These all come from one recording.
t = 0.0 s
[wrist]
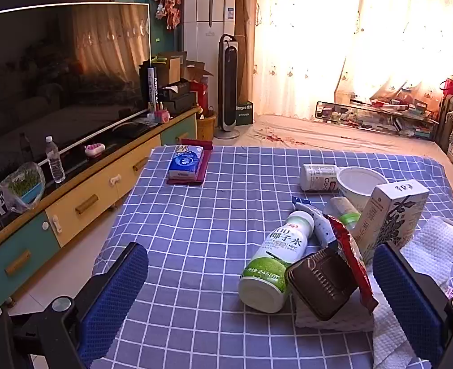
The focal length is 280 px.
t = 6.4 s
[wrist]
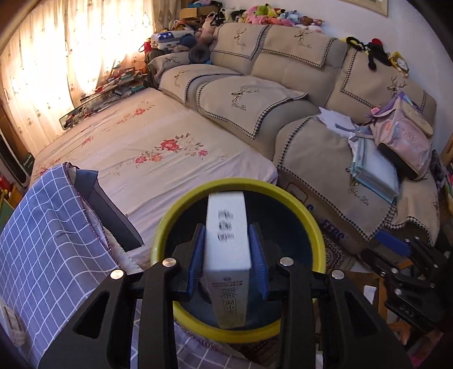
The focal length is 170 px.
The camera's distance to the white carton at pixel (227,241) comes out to 105 mm.
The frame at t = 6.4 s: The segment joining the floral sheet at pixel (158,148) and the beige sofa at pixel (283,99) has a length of 826 mm.
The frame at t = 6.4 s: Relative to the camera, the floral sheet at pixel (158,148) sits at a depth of 1058 mm.
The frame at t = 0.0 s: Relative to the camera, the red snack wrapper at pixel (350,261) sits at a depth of 231 mm.
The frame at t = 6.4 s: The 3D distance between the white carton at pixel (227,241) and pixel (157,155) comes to 1030 mm.
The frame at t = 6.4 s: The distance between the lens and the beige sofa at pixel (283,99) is 873 mm.
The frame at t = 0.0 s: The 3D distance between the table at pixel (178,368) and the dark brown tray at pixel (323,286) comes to 164 mm.
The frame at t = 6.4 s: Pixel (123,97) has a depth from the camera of 1680 mm.
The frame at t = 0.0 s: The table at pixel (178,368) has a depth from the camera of 225 mm.
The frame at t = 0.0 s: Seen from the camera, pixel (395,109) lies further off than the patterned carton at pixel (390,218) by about 2003 mm.
